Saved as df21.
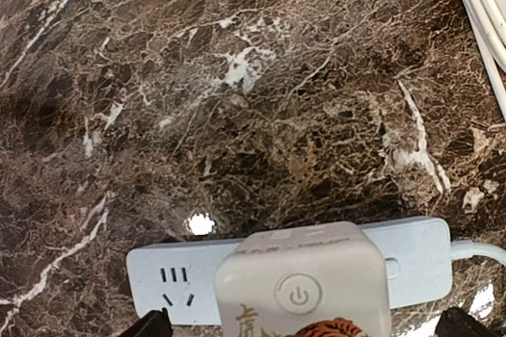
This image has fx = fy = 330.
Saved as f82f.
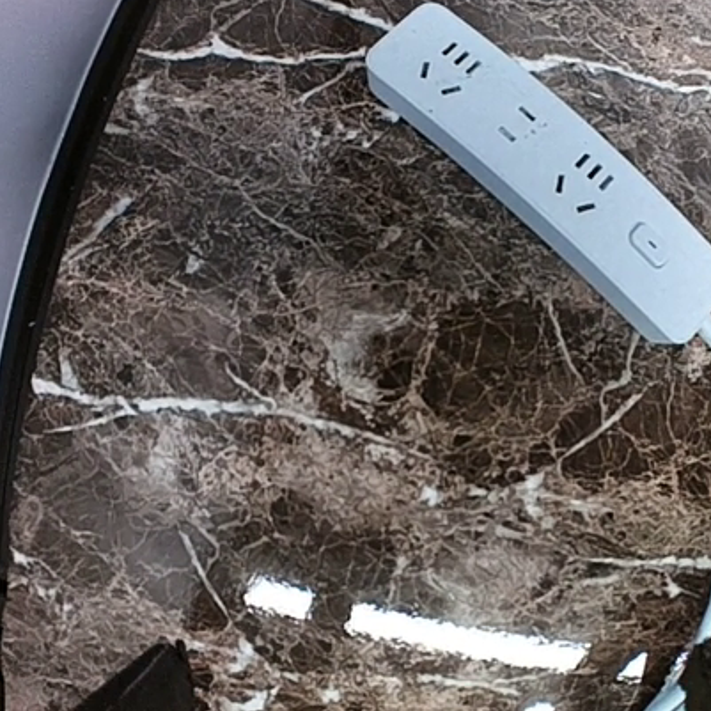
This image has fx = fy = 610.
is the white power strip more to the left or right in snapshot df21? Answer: left
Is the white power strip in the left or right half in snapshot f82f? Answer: right
